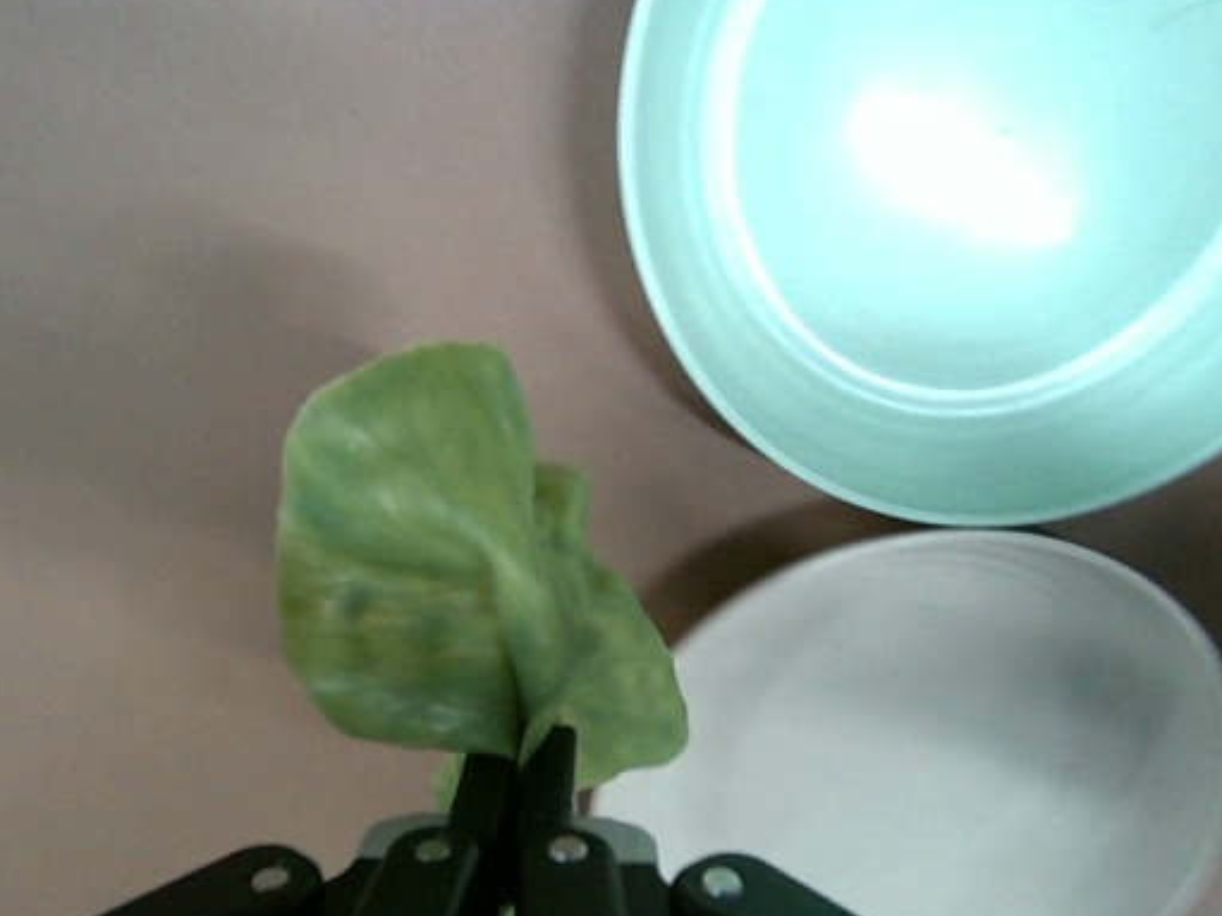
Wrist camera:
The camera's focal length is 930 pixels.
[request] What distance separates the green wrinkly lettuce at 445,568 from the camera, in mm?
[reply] 148 mm
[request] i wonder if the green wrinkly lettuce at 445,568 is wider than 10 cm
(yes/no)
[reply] No
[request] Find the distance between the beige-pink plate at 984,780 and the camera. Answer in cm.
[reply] 29.7 cm
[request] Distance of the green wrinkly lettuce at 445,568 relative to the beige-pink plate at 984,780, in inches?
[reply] 9.0 in
